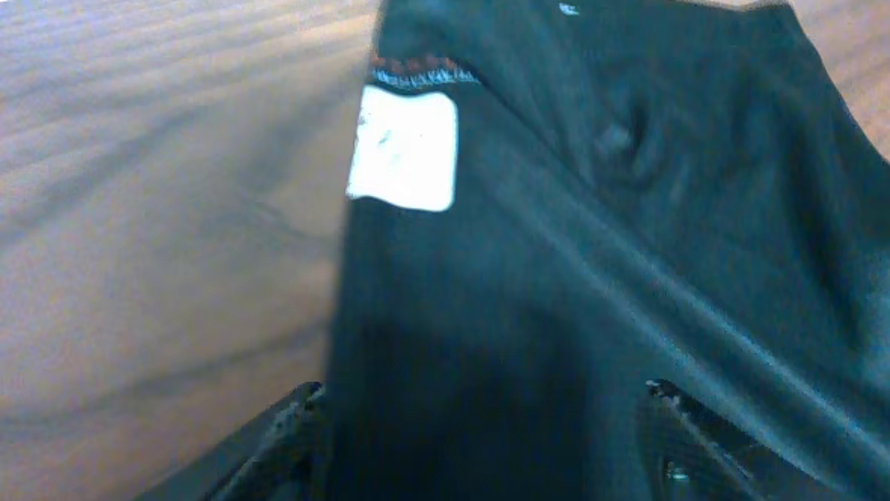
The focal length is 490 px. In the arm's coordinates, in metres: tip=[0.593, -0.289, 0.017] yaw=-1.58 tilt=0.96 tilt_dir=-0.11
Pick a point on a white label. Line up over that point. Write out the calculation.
White label: at (403, 145)
Going straight down, the gripper lands at: (471, 419)
Offset right in the picture: about -0.021 m
Offset up in the picture: about 0.070 m
Picture right, in the arm's axes = (cos(yaw), sin(yaw)) = (cos(-1.58), sin(-1.58)) = (-0.009, -1.000)
Picture up, in the arm's axes = (-sin(yaw), cos(yaw)) = (1.000, -0.009)
Move = offset right * picture right + offset up * picture up = -0.021 * (-0.009, -1.000) + 0.070 * (1.000, -0.009) = (0.070, 0.020) m
New position = tip + move = (0.593, -0.289) + (0.070, 0.020) = (0.663, -0.269) m
Length of the move = sqrt(0.070^2 + 0.020^2) = 0.073 m
Already lined up (within 0.02 m)? 0.073 >= 0.02, so no
